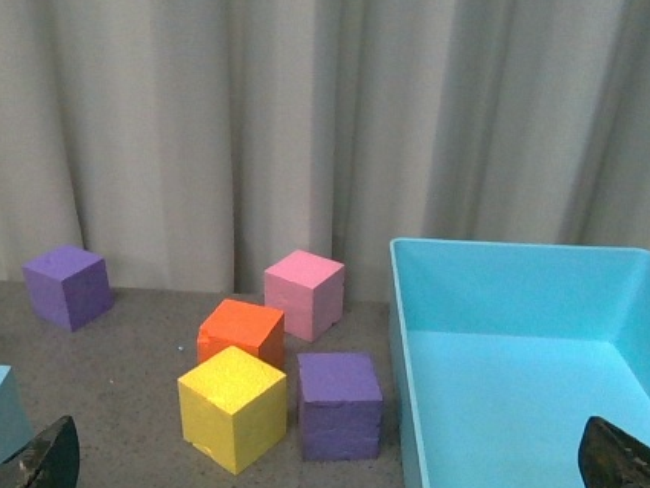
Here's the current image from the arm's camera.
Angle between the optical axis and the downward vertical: 64°
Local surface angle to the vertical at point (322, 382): 90°
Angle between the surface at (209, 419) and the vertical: 1°
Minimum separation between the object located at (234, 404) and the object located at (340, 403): 1.0 cm
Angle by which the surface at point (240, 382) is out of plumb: 89°
